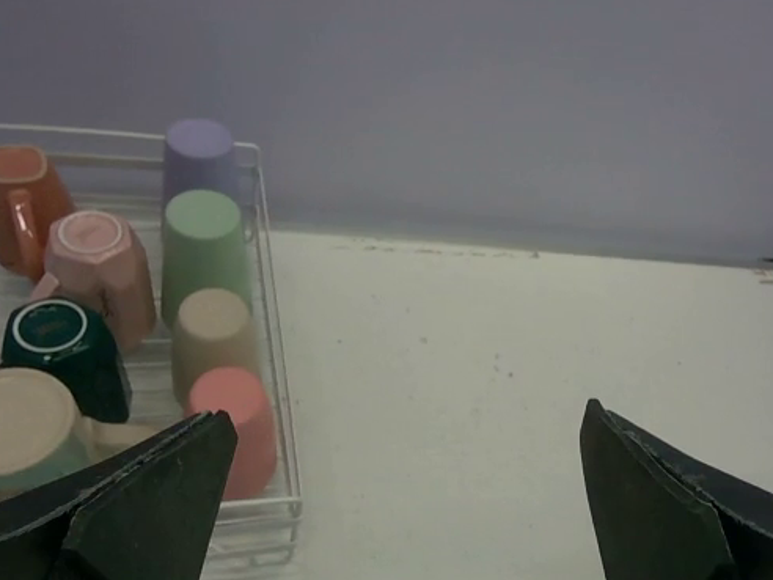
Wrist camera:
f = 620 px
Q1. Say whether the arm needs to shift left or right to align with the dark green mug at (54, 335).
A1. Left

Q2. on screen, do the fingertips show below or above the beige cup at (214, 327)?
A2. Below

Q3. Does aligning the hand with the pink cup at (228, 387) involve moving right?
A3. No

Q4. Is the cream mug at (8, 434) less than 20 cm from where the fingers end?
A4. No

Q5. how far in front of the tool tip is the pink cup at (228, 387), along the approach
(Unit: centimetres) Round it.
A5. Approx. 20 cm

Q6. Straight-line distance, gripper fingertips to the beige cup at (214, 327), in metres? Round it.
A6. Approx. 0.36 m

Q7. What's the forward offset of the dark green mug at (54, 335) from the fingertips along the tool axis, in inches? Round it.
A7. Approx. 8 in

